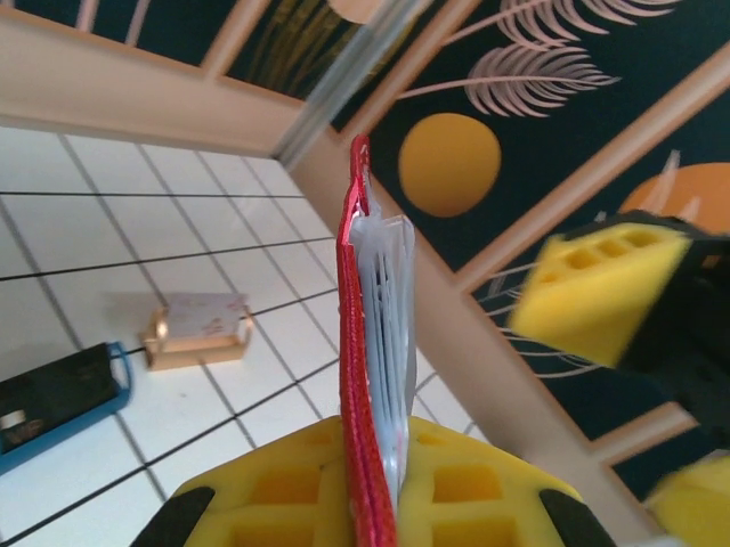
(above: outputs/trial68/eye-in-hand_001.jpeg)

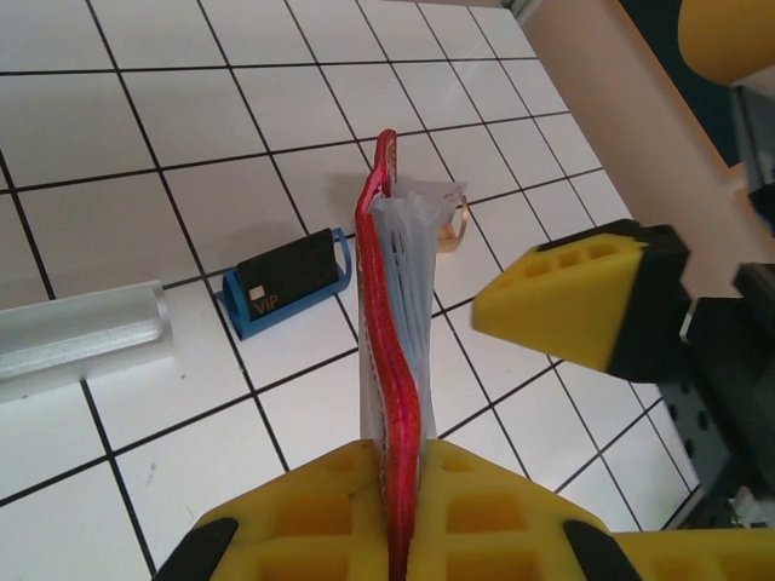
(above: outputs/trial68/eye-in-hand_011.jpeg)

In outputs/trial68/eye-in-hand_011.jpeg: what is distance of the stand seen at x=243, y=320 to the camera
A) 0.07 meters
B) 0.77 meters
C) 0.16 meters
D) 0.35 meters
D
